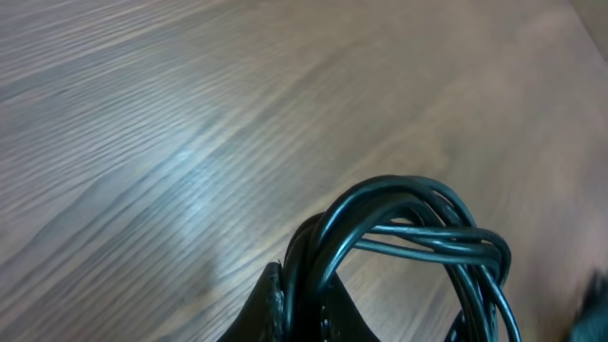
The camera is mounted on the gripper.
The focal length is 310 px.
How far into the scene is the spot at 407,191, counting from the camera? Measure in cm. Answer in a sentence.
=> It's 10.9 centimetres away.
If you stretched a string from the spot at 199,104 straight to the spot at 199,159, how long would it be? Measure in cm. Tell me briefly.
=> Around 5.2 centimetres.
Say which is nearer to the lens: the spot at 213,47 or the spot at 110,82. Tell me briefly.
=> Going with the spot at 110,82.
What distance is the spot at 199,159 from the camera at? Measure in cm. Tell me briefly.
=> 27.2 centimetres from the camera.
